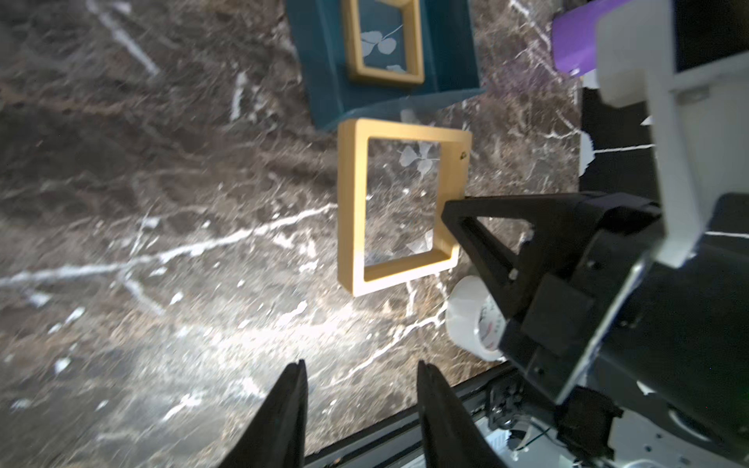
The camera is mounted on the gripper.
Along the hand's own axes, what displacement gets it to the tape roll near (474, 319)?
0.136 m right, 0.160 m down, 0.186 m forward.

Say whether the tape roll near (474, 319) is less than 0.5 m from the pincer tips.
Yes.

